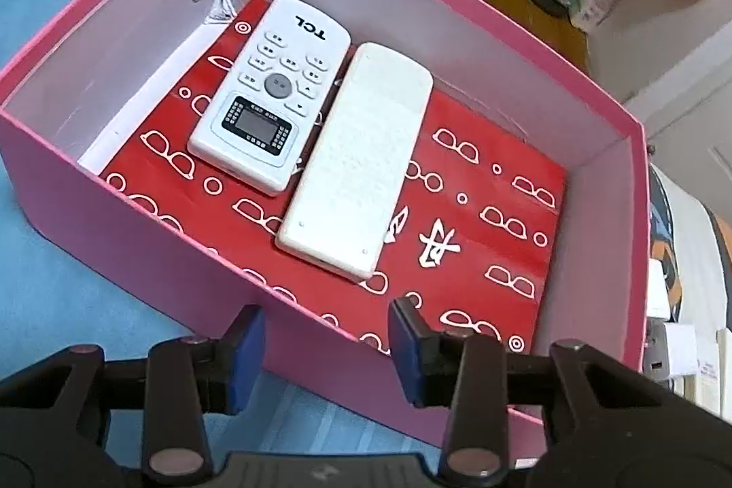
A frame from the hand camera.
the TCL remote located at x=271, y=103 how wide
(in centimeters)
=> Somewhere near 5.7 cm.
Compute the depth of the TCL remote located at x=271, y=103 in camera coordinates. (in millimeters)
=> Somewhere near 273 mm.
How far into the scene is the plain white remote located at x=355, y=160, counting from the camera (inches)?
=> Looks like 10.8 in.
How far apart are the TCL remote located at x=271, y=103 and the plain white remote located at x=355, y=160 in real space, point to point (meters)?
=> Around 0.055 m, point to point.
